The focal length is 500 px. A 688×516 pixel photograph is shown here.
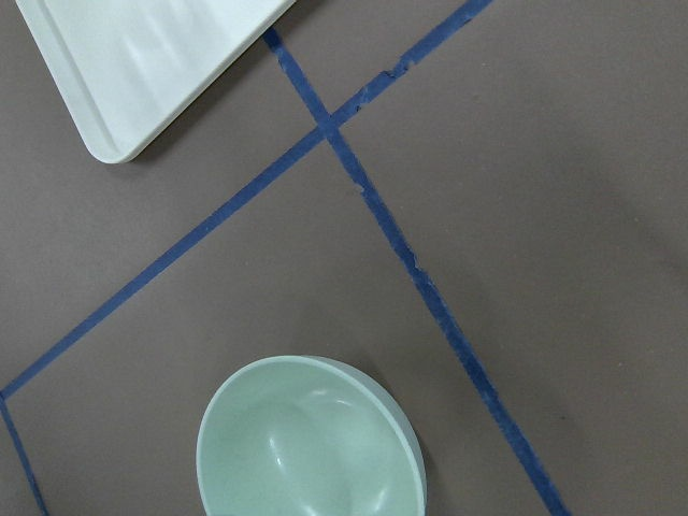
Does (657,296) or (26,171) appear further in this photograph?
(26,171)

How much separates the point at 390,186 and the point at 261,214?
0.092m

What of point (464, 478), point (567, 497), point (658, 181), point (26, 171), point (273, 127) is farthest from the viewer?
point (26, 171)

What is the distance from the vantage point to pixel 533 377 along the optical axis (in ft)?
0.873

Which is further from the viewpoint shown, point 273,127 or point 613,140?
point 273,127

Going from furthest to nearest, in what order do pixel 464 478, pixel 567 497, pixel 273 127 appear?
pixel 273 127 > pixel 464 478 > pixel 567 497

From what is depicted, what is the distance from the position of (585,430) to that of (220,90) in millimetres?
304

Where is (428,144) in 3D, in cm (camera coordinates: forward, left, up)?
(28.5, -4.8, 6.4)

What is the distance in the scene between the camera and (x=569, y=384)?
0.259 m

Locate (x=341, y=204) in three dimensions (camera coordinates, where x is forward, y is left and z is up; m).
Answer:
(0.308, 0.003, 0.032)

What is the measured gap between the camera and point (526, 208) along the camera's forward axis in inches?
10.42

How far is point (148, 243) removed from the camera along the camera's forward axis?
0.373 metres

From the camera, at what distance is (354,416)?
0.981ft

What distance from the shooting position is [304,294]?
1.052ft

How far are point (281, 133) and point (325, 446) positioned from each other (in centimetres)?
20.0

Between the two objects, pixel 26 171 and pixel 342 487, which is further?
pixel 26 171

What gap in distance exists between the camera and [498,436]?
10.81 inches

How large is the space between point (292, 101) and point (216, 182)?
7.8cm

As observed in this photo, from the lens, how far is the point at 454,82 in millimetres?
278

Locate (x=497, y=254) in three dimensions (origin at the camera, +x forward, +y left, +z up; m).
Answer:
(0.272, -0.083, 0.001)

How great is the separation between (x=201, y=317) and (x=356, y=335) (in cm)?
12.0

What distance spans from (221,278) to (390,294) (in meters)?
0.124

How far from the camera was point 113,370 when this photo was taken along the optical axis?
0.393m
